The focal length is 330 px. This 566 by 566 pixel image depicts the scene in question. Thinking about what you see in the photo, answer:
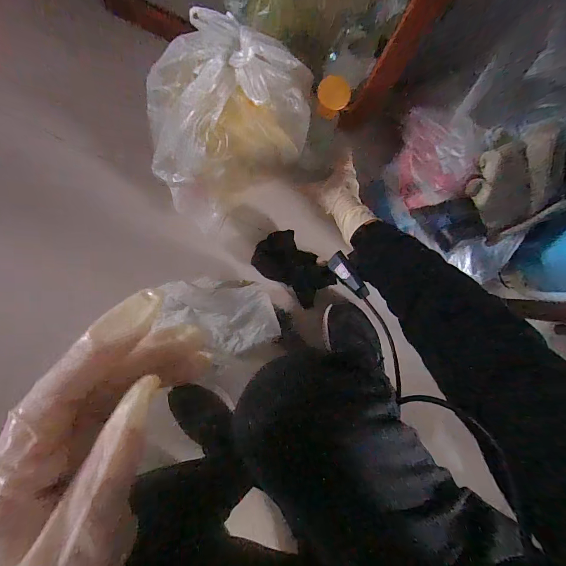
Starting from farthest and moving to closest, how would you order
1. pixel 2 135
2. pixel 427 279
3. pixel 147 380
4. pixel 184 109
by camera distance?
pixel 2 135, pixel 184 109, pixel 427 279, pixel 147 380

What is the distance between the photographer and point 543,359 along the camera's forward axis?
9.72 inches

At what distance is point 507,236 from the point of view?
550mm

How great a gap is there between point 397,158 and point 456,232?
15.0 cm

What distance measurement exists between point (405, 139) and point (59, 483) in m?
0.569

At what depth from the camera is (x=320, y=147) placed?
20.00 inches

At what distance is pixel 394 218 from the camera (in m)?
0.522

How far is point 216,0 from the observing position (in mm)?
544

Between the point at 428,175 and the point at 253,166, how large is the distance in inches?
10.54

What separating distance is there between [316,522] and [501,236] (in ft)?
1.663

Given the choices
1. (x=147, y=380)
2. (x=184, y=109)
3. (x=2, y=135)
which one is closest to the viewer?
(x=147, y=380)

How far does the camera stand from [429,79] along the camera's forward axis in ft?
1.560

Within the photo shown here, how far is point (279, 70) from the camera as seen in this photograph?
0.411 m

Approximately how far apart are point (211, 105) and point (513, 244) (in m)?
0.532

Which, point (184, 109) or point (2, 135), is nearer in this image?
point (184, 109)

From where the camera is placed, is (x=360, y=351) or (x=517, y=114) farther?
(x=360, y=351)

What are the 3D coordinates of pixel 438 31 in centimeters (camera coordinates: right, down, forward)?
(21.0, -34.0, 44.4)

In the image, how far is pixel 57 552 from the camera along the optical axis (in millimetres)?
126

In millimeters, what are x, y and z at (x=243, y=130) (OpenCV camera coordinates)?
(-51, -196, 425)

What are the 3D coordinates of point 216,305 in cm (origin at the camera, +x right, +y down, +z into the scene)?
(-11.3, 3.9, 56.1)

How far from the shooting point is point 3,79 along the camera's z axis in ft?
2.530

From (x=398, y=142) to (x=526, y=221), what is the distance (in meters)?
0.242
